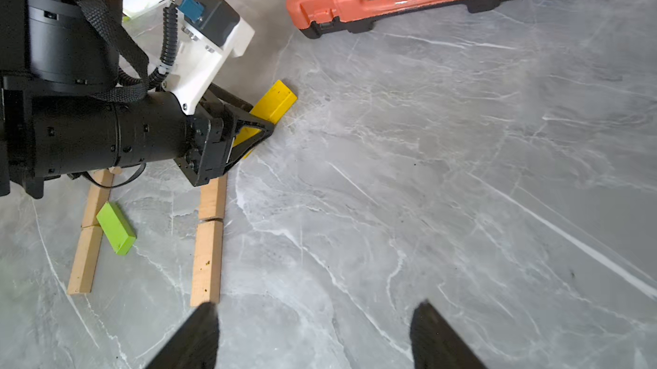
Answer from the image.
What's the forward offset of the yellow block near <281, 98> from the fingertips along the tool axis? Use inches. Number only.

10.8

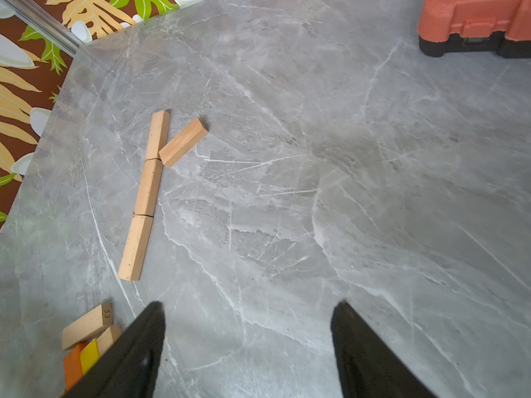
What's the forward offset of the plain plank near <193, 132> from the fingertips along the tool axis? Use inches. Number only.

10.6

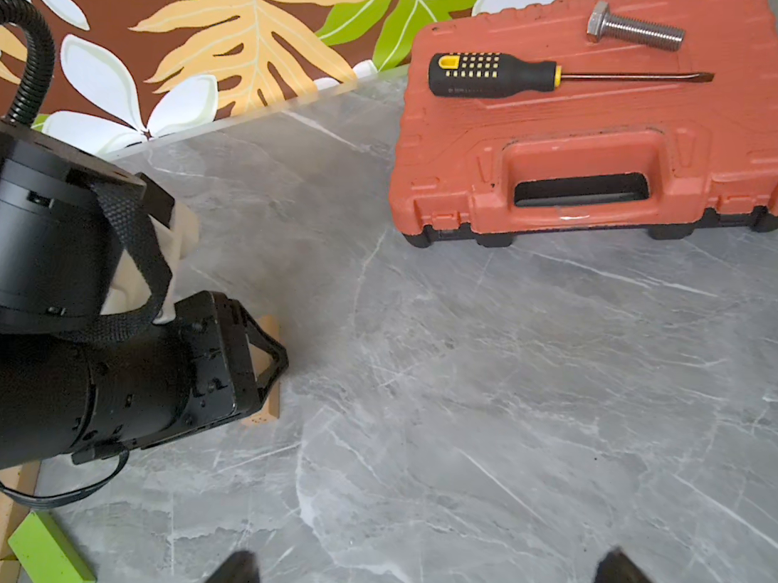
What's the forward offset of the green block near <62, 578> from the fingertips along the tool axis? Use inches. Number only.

5.7

